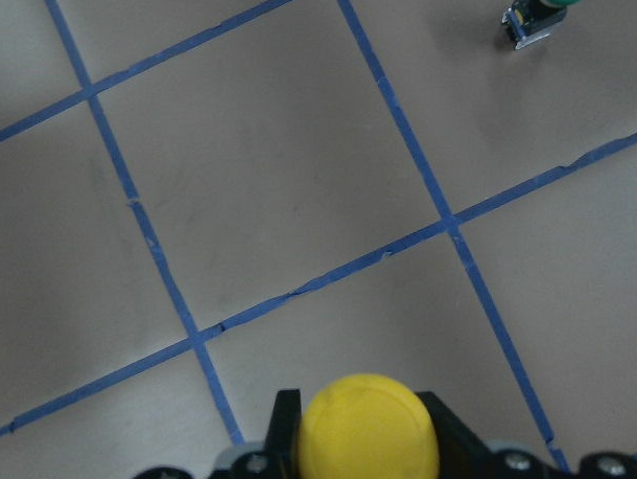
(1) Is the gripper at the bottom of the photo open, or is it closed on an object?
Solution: Closed on an object
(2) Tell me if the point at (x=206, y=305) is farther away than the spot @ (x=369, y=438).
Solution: Yes.
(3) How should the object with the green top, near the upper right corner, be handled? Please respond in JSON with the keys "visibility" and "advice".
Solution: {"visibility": "partly out of view", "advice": "Move the camera to see the whole object before grasping it, then grip it gently."}
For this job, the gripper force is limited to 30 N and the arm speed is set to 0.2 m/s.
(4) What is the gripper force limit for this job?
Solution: 30 N
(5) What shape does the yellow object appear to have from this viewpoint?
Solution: Round
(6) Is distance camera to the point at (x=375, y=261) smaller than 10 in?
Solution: No.
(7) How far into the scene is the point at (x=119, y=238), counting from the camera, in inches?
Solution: 16.9 in.
